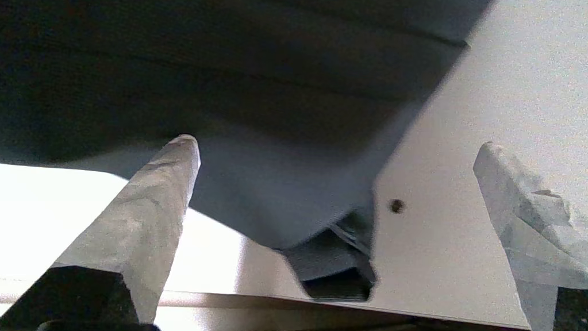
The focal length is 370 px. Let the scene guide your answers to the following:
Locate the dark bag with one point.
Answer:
(164, 47)

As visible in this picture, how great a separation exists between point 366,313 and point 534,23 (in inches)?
9.03

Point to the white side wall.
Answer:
(566,76)

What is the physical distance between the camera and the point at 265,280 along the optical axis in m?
0.25

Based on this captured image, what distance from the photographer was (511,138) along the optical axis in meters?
0.23

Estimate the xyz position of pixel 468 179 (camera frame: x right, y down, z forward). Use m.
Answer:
(0.115, 0.009, 0.240)

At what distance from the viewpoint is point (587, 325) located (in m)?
0.07

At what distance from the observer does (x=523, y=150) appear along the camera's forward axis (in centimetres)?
23.0

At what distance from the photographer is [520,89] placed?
9.52 inches

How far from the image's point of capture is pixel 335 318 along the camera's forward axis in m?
0.24

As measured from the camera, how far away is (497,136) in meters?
0.24

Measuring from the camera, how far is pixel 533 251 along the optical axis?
0.09 m

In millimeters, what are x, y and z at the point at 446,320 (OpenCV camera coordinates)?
(93, 94, 219)
